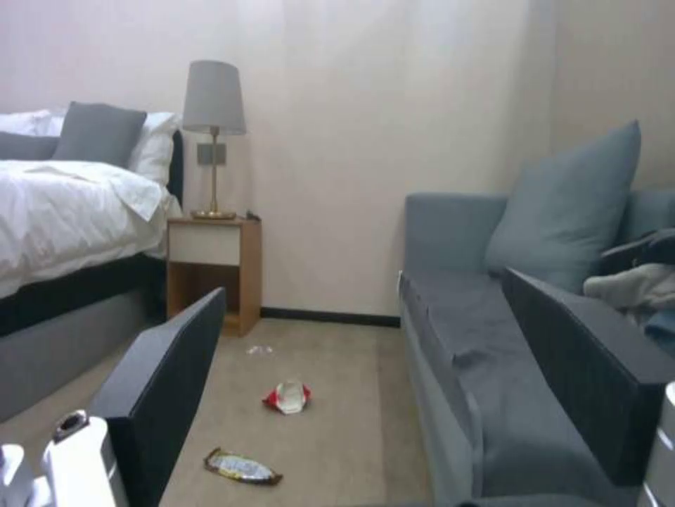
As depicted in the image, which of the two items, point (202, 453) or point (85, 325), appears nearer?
point (202, 453)

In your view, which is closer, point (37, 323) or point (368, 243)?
point (37, 323)

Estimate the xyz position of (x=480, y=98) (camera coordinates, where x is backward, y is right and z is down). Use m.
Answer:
(-1.878, 0.780, -0.624)

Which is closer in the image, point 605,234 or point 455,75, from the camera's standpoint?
point 605,234

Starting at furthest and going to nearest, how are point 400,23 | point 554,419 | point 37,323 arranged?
point 400,23 → point 37,323 → point 554,419

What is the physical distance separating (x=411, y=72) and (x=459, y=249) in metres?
0.773

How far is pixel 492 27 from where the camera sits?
1844 mm

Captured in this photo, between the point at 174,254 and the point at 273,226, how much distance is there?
0.550 m

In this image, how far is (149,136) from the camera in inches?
72.87

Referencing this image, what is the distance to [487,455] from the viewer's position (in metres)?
0.437

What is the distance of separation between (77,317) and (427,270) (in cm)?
147.2

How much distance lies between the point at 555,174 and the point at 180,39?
78.84 inches

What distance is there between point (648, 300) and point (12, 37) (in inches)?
124.59

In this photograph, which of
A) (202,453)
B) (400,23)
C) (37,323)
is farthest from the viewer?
(400,23)

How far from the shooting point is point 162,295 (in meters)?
1.927

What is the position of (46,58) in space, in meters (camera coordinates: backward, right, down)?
(-2.078, -1.770, -0.877)

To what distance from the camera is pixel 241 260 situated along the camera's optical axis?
1.720m

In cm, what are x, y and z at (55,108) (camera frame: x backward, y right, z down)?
(-209.2, -172.3, -65.2)

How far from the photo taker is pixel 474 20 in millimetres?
1848

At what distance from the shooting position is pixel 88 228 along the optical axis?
1256mm

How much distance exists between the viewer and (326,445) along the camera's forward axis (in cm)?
99.5

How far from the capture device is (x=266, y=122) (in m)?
1.993

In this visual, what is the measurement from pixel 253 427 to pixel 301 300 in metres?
1.015
